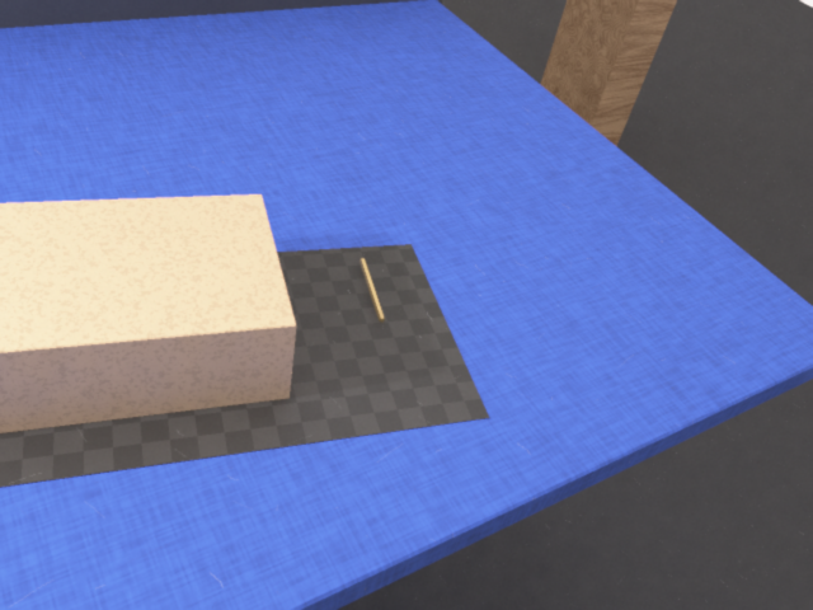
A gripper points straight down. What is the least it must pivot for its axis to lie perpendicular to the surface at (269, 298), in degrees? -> 0
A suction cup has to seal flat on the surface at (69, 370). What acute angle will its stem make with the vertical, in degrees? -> 90
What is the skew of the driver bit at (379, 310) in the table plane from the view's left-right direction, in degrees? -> 75
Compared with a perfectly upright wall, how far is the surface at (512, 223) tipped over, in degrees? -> 90
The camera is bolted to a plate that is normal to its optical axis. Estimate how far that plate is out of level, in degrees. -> 47
